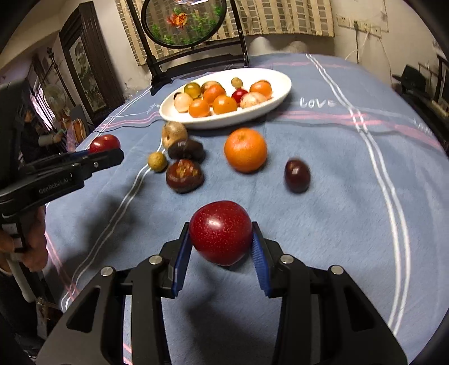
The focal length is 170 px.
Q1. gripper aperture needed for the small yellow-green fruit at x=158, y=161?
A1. 2.6 centimetres.

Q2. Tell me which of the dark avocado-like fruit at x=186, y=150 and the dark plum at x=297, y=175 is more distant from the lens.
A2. The dark avocado-like fruit.

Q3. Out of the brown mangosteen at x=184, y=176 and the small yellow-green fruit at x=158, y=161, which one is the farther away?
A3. The small yellow-green fruit.

